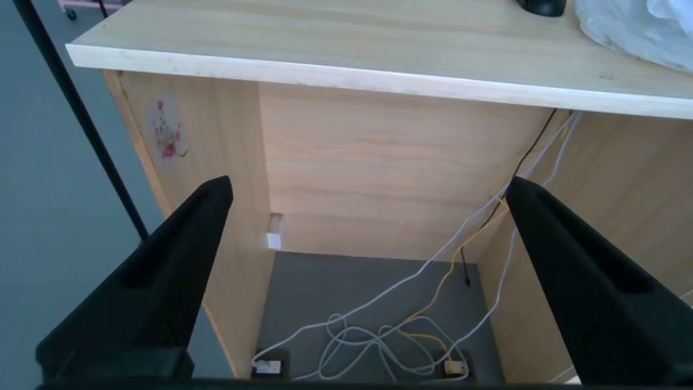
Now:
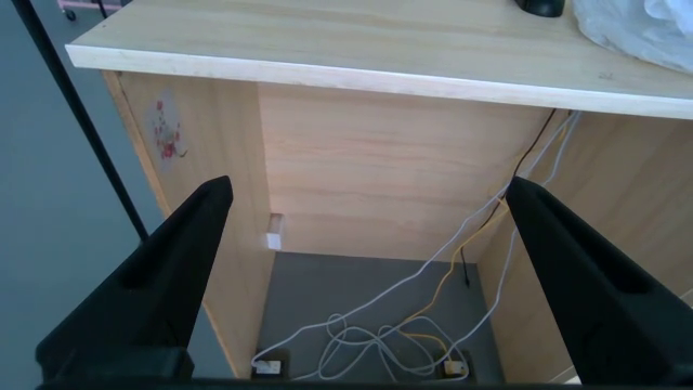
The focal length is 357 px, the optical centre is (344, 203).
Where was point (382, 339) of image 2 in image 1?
[382, 339]
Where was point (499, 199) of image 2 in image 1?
[500, 199]
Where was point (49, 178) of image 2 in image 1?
[49, 177]
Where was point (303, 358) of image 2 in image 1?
[303, 357]
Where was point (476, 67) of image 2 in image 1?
[478, 67]
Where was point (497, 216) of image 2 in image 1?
[497, 216]
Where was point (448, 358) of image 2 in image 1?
[448, 357]
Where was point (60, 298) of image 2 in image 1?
[60, 298]
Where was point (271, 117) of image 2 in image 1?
[271, 117]
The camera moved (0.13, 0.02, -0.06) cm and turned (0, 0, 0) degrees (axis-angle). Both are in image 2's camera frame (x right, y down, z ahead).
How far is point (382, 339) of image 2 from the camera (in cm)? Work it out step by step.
In image 1: (382, 339)
Lens distortion: small
Without the rotation = (382, 339) rotated by (0, 0, 0) degrees = (382, 339)
Disparity in x = 382 − 382 = 0 px, too small to triangulate
Depth ≈ 103.3 cm
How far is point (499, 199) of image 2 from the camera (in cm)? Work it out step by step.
In image 1: (500, 199)
Lens distortion: small
Without the rotation = (500, 199) rotated by (0, 0, 0) degrees = (500, 199)
Disparity in x = 500 − 499 = 1 px, too small to triangulate
Depth ≈ 99.5 cm
